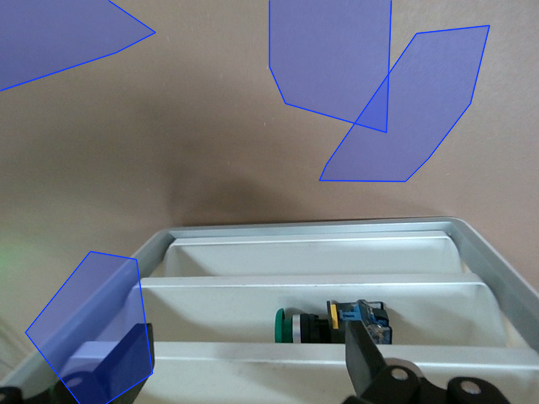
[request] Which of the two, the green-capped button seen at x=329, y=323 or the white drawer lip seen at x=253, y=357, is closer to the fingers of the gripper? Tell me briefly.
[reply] My pick is the white drawer lip.
